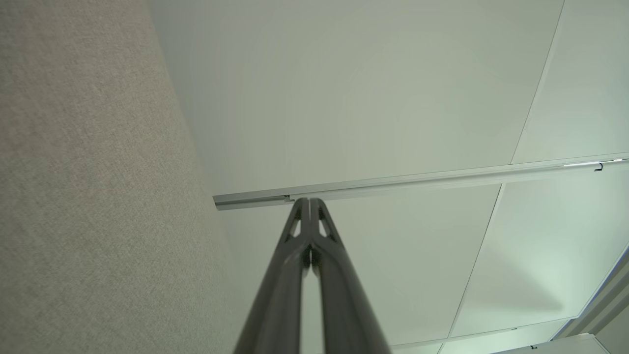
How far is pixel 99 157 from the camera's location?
188 mm

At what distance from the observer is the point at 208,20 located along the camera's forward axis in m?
0.546

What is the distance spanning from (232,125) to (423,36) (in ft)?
1.846

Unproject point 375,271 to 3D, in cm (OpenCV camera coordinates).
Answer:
(25.7, 36.9, 105.0)

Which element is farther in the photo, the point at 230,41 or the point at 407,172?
the point at 407,172

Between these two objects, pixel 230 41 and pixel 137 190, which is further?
pixel 230 41

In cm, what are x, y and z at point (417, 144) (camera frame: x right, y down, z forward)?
(32.4, -13.7, 77.0)

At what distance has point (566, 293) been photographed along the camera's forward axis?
1.345 metres

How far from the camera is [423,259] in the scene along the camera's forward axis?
1049 millimetres

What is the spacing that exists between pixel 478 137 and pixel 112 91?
91.3 cm

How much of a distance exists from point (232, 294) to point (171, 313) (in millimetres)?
231

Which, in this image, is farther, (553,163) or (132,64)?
(553,163)

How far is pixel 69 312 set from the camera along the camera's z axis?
147 millimetres

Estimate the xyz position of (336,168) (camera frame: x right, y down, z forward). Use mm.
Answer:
(65, -62, 785)

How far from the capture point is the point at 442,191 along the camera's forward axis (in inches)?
34.71

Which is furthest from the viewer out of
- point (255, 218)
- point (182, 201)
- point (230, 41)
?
point (255, 218)

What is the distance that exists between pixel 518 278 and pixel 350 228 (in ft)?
3.289

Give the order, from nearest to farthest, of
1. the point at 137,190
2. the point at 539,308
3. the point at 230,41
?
the point at 137,190 < the point at 230,41 < the point at 539,308

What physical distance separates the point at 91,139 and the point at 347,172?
0.676 meters

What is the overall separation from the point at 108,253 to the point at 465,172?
0.962 meters

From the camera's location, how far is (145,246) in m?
0.232

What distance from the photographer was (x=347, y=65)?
632 millimetres

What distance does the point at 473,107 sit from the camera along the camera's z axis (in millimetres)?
720
